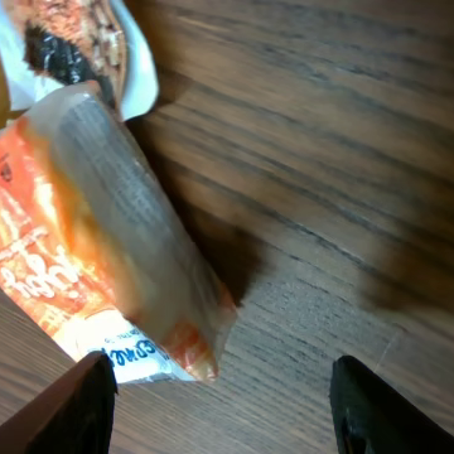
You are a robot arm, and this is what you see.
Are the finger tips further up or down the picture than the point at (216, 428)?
up

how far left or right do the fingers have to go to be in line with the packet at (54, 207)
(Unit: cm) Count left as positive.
3.6

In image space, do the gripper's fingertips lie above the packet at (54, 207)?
no

